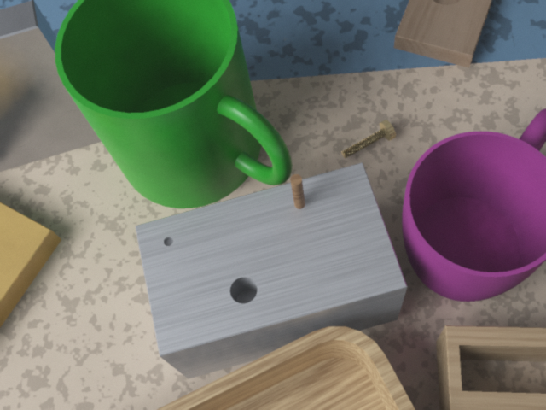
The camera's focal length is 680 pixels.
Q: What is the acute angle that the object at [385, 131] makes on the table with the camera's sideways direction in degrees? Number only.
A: 30
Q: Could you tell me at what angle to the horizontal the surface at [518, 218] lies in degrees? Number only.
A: 79
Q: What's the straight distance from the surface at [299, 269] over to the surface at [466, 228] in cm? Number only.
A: 11
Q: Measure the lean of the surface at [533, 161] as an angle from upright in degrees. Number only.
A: 1
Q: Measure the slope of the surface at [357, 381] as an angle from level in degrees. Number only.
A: 0
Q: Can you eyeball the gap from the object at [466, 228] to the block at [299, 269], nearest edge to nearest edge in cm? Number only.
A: 1
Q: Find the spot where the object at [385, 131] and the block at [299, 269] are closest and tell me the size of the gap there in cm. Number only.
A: 3
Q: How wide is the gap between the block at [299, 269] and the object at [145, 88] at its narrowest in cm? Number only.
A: 1
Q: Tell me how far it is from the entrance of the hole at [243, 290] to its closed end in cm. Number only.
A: 2
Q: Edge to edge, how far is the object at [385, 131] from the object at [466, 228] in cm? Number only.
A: 4
